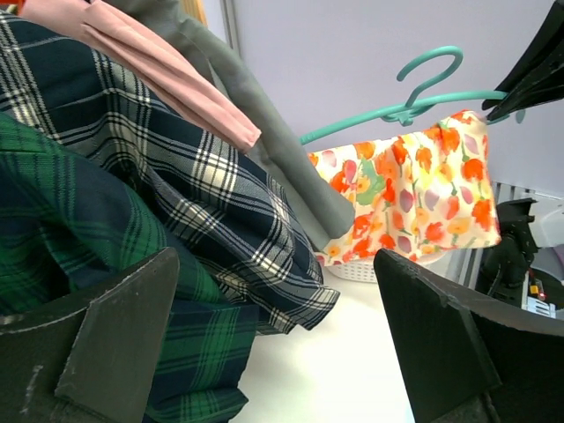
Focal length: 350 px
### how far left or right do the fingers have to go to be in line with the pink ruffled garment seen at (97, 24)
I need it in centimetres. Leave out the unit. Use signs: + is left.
+15.3

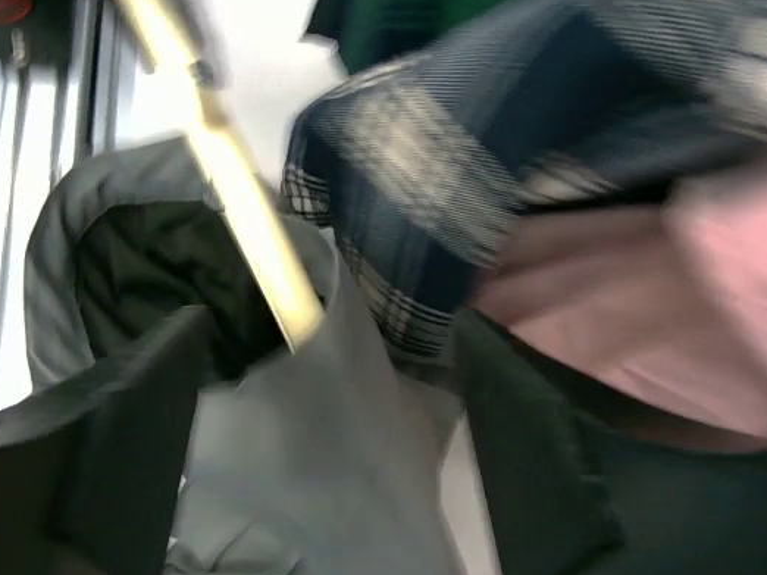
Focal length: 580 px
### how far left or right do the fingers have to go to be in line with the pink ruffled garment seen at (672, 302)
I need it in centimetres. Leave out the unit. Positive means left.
-9.7

